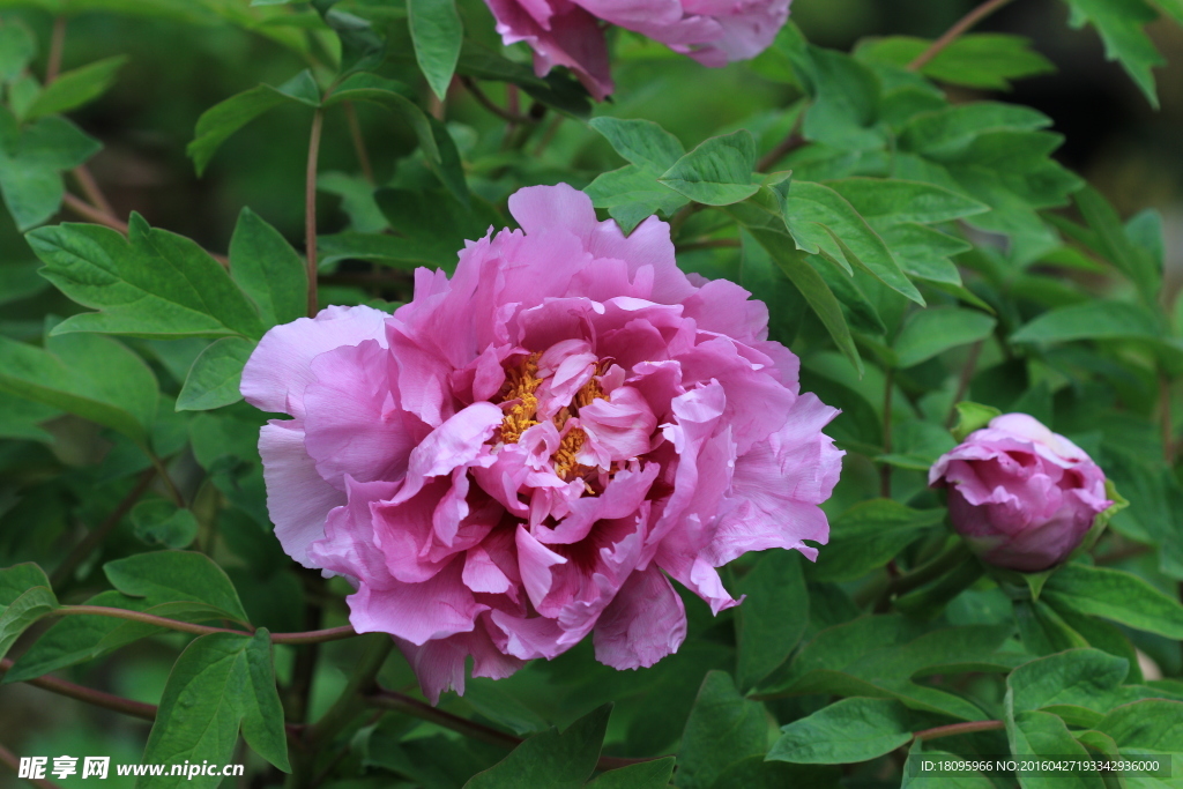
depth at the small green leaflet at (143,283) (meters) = 0.44
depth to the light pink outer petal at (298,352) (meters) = 0.40
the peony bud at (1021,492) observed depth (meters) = 0.45
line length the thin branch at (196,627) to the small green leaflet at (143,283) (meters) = 0.10
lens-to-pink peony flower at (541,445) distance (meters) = 0.41
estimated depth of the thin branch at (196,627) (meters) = 0.42
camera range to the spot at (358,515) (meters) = 0.38
